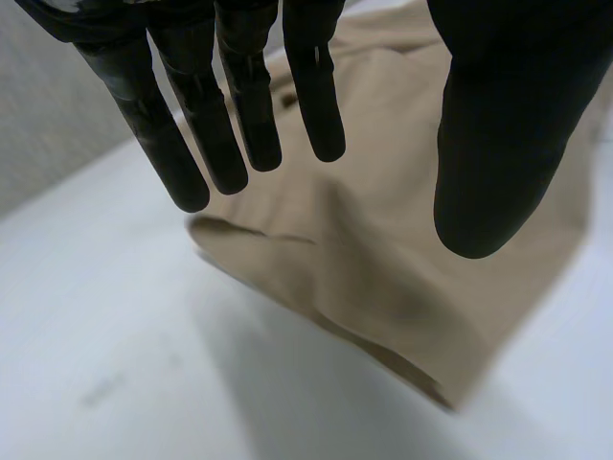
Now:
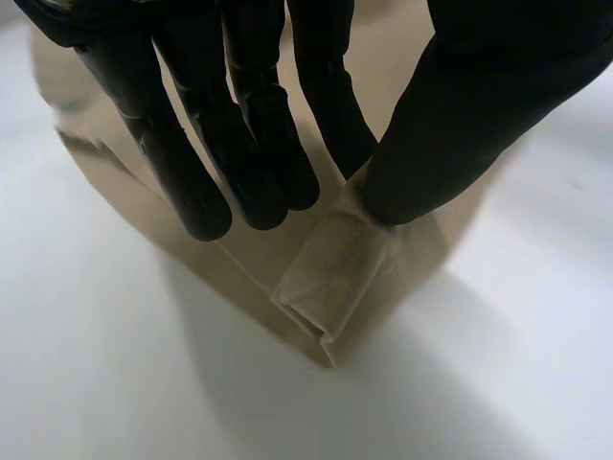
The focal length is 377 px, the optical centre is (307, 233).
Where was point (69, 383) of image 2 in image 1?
out of view
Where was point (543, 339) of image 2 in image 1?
out of view
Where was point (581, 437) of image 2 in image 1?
out of view
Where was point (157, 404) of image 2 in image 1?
out of view
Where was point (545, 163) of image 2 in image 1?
out of view
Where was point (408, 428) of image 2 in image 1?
out of view
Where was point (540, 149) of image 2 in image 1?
out of view
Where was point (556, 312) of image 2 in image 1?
out of view
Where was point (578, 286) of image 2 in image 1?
out of view
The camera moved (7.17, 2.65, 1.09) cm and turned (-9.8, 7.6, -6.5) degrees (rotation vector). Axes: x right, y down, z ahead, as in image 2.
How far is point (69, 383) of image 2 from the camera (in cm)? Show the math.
Same point in image 1: out of view, so can't triangulate
Estimated depth ≈ 17.5 cm
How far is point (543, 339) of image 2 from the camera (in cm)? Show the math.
Same point in image 1: out of view, so can't triangulate
Estimated depth ≈ 16.7 cm
